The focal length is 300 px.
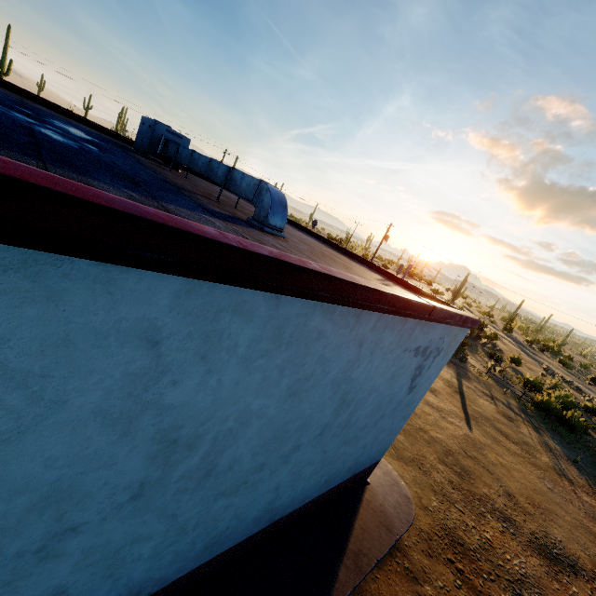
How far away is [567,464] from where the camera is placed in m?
15.7

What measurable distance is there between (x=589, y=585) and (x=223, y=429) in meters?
12.1

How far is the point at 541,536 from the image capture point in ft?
29.7

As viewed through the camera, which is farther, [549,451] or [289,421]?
[549,451]

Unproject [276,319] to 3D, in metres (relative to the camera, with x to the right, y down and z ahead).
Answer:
(-0.18, 0.18, 2.46)

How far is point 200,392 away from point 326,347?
1386 millimetres

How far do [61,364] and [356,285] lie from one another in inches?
87.4

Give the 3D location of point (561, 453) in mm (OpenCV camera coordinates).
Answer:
(14718, 8727, 16672)

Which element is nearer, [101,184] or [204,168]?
[101,184]

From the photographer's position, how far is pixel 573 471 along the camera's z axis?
15195 mm

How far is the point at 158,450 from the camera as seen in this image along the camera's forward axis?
2.36 m

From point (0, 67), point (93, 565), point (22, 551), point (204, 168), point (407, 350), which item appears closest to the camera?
point (22, 551)

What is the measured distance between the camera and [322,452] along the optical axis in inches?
186

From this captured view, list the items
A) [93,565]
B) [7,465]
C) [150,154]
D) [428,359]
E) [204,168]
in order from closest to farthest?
[7,465], [93,565], [428,359], [204,168], [150,154]

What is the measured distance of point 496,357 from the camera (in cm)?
3359

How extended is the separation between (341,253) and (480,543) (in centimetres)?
838

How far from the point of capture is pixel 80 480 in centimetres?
203

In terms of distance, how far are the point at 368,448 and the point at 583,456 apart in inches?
802

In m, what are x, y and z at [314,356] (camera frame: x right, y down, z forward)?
(0.17, 0.61, 3.12)

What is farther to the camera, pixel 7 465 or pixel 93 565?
pixel 93 565

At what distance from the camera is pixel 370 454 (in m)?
6.76

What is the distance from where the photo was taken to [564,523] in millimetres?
10266

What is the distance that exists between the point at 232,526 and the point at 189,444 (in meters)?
2.28
